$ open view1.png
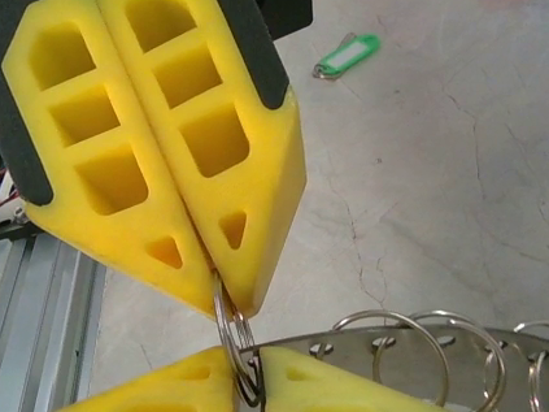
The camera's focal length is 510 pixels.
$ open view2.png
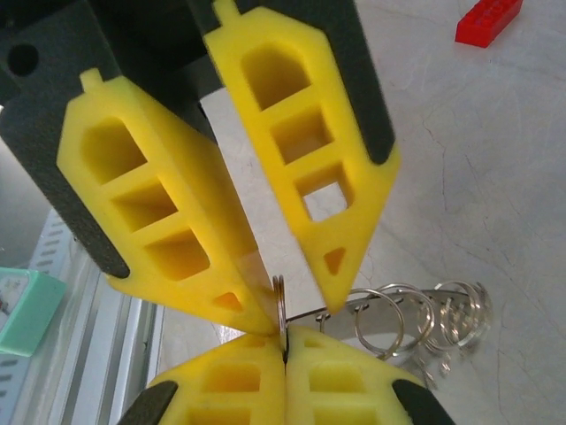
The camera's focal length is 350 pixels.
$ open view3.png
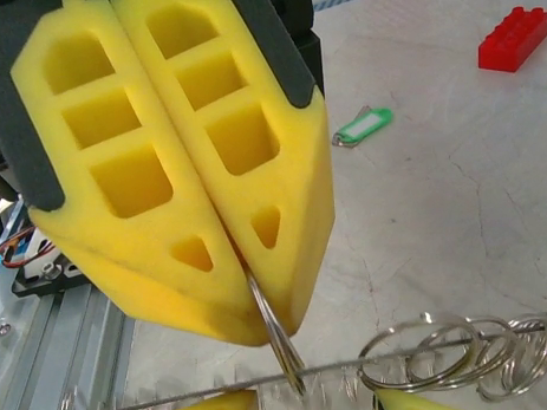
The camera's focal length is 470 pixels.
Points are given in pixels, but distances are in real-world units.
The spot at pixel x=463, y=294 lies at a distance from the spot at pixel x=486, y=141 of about 5 in.
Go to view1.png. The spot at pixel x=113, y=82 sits 3 in from the camera.
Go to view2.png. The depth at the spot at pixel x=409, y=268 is 9 in.
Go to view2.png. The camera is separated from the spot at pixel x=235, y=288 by 3 in.
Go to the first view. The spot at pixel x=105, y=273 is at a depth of 12 in.
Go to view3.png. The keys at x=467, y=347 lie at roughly 8 in from the camera.
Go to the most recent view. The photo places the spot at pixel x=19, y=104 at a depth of 3 in.
